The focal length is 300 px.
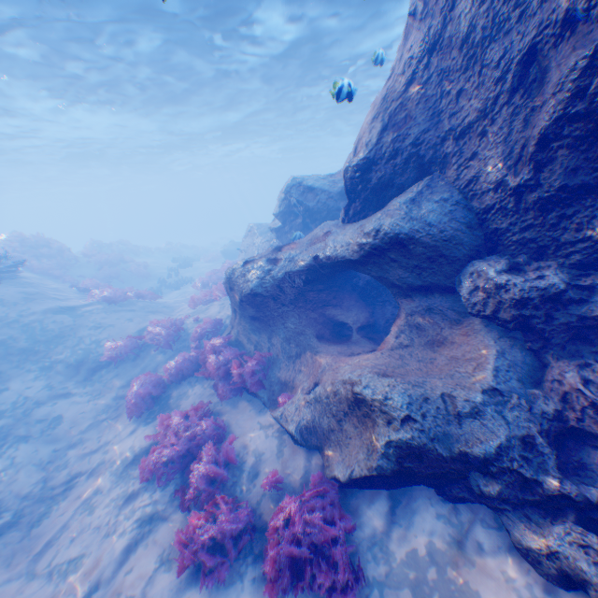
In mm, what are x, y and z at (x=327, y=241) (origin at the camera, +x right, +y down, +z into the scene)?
(709, -1429, 7434)

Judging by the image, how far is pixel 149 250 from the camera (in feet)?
111

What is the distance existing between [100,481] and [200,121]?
29.9 m

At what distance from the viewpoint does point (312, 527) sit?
4848mm

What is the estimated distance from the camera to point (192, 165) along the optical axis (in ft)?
164

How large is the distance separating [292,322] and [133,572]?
5836mm

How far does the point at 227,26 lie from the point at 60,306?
1529 cm

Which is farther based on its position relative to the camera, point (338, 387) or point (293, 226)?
point (293, 226)

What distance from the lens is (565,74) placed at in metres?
3.59

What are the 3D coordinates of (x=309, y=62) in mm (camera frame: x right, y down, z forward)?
(680, -14990, 18922)

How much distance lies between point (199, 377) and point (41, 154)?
38402 millimetres

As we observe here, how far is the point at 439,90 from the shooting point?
5.50 meters

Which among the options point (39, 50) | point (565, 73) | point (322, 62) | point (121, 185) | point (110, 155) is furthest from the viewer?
point (121, 185)

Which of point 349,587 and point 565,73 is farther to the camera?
point 349,587

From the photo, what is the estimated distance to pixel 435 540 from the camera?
443 cm

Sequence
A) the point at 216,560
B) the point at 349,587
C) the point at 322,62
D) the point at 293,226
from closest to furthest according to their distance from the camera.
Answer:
the point at 349,587 → the point at 216,560 → the point at 293,226 → the point at 322,62

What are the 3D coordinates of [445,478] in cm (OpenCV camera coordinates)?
(223, 274, 455)

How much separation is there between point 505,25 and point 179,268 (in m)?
27.5

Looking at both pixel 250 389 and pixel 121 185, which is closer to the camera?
pixel 250 389

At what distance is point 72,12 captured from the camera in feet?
40.3

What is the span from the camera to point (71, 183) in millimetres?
53188

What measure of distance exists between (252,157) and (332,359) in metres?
49.2

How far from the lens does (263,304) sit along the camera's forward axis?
27.3ft
